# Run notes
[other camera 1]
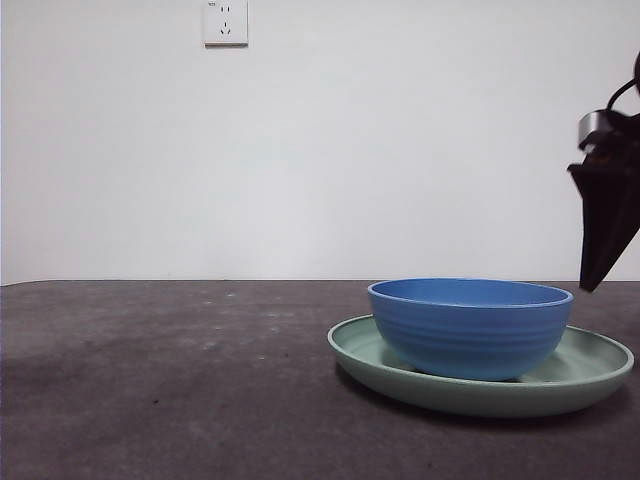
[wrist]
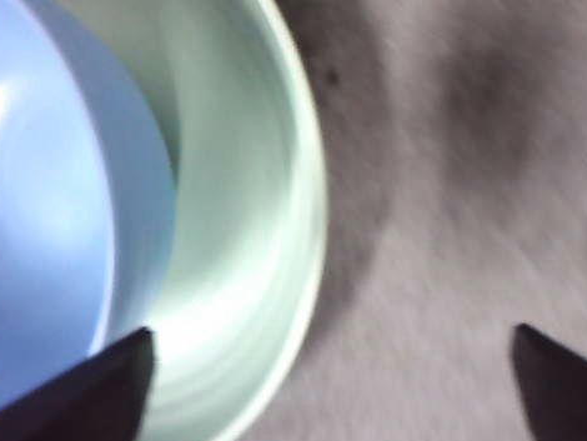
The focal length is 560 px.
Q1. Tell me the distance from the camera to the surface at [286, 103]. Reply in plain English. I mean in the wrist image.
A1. The distance from the camera to the surface at [286, 103] is 17.4 centimeters.

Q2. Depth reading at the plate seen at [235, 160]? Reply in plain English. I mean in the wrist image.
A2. The plate seen at [235, 160] sits 18.5 centimeters from the camera.

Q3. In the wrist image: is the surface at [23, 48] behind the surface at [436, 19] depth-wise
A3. Yes.

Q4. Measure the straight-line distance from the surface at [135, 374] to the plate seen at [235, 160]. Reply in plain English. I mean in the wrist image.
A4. The actual distance between the surface at [135, 374] and the plate seen at [235, 160] is close to 8.7 centimeters.

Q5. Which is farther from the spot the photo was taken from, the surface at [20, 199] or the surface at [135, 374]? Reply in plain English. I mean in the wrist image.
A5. Comparing the surface at [135, 374] and the surface at [20, 199], the more distant object is the surface at [20, 199].

